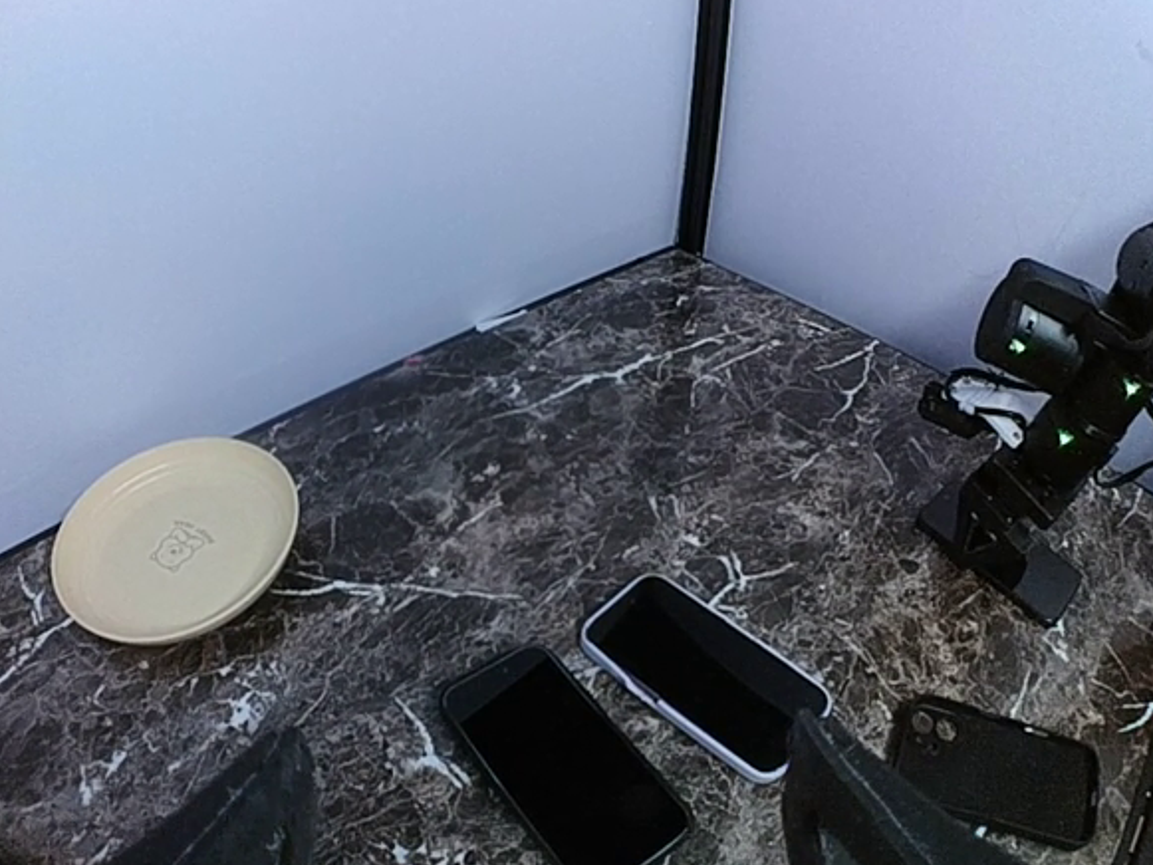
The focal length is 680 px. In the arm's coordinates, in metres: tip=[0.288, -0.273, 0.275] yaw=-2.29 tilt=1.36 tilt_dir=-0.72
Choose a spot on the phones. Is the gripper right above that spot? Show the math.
Phones: pixel (548, 744)
Spot straight below the gripper: below the picture
Error right in the picture ≈ 0.004 m
Error up in the picture ≈ 0.124 m
Picture right, in the arm's axes = (cos(yaw), sin(yaw)) = (cos(-2.29), sin(-2.29)) = (-0.659, -0.752)
Picture up, in the arm's axes = (-sin(yaw), cos(yaw)) = (0.752, -0.659)
Move = error right * picture right + error up * picture up = 0.004 * (-0.659, -0.752) + 0.124 * (0.752, -0.659) = (0.091, -0.085) m
New position = tip + move = (0.288, -0.273) + (0.091, -0.085) = (0.379, -0.358) m
Length of the move = sqrt(0.091^2 + (-0.085)^2) = 0.125 m
Lined up (within 0.02 m)? 0.125 >= 0.02, so no
